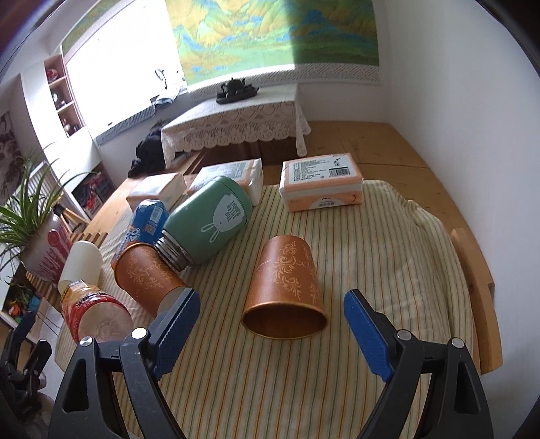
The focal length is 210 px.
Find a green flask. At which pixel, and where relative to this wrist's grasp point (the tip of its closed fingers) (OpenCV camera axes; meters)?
(209, 222), offset (-0.071, -0.049, 0.100)

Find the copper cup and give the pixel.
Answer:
[285, 287]

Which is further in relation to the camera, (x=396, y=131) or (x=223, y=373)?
(x=396, y=131)

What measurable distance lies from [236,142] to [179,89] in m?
1.112

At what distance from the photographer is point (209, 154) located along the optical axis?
132.3 cm

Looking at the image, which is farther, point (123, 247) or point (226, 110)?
point (226, 110)

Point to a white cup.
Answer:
(84, 261)

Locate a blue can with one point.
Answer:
[146, 220]

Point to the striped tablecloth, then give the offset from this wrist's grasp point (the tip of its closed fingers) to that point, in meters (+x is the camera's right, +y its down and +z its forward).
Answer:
(387, 256), offset (0.138, -0.009, 0.091)

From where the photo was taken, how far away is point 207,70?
3.851ft

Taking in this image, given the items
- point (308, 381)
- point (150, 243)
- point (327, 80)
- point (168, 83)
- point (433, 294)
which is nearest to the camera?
point (308, 381)

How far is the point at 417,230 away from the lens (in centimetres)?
25.0

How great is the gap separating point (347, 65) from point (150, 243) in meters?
1.608

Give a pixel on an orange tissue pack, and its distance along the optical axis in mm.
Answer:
[322,180], 265 mm

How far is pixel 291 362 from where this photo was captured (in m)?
0.169

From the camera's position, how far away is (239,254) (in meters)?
0.267

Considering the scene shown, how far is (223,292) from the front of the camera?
0.232m

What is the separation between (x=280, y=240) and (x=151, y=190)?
28.6 centimetres

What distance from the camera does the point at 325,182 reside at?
26.3 cm

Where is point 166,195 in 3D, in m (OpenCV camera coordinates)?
(-0.195, -0.071, 0.347)

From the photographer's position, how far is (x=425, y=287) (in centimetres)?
18.2

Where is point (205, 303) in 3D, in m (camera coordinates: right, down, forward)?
(-0.077, 0.081, 0.225)

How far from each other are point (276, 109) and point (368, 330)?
36.33 inches
